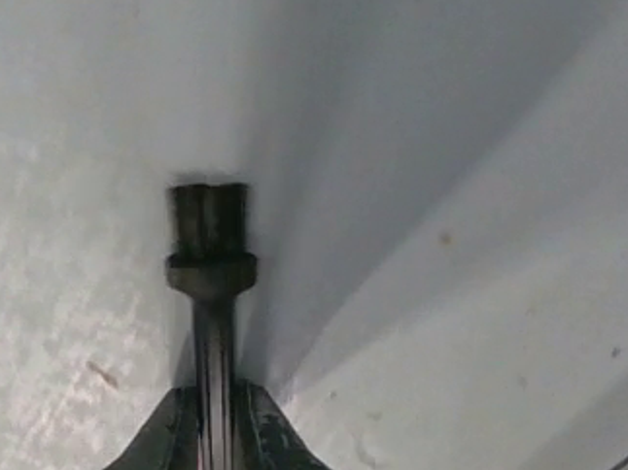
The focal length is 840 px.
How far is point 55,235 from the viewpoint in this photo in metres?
0.120

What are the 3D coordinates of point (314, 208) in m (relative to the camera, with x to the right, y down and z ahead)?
(0.000, -0.004, 0.121)

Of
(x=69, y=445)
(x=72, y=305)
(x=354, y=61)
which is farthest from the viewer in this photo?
(x=69, y=445)

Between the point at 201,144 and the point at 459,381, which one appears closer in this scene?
the point at 201,144

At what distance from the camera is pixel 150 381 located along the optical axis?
0.142 metres

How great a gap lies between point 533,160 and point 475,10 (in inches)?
0.98

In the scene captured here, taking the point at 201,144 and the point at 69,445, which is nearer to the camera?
the point at 201,144

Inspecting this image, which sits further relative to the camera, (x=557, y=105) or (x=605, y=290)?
(x=605, y=290)

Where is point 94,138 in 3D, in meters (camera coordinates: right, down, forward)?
(-0.030, -0.013, 0.111)

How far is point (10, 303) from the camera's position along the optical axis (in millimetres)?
128

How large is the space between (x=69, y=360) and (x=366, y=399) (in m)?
0.053

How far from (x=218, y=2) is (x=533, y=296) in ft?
0.227

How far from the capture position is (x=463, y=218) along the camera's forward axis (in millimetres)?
125

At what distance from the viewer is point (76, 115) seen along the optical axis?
0.108 m

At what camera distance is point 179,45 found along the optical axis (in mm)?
104

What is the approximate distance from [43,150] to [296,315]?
0.048 m

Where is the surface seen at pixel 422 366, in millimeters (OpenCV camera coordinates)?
(18, 23, 145)

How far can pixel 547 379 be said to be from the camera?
0.150m

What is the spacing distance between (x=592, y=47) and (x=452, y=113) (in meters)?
0.018

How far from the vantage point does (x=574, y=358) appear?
0.147m

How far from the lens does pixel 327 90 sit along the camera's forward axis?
0.110m

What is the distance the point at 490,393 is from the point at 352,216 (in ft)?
0.162

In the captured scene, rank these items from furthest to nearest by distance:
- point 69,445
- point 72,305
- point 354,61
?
1. point 69,445
2. point 72,305
3. point 354,61
